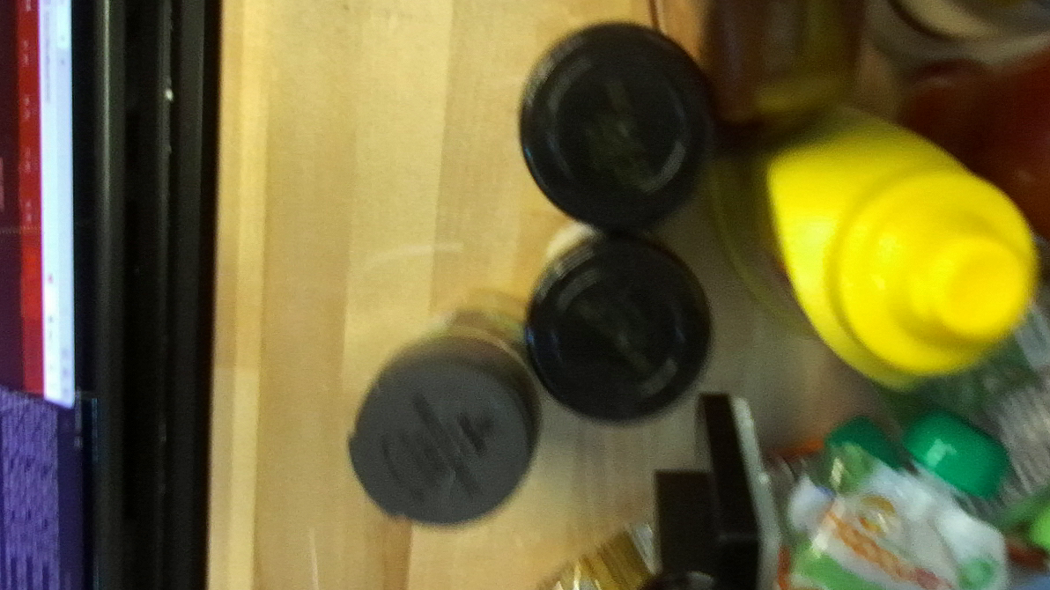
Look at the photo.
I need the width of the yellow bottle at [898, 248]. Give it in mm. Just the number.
45
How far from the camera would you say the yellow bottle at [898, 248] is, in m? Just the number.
0.182
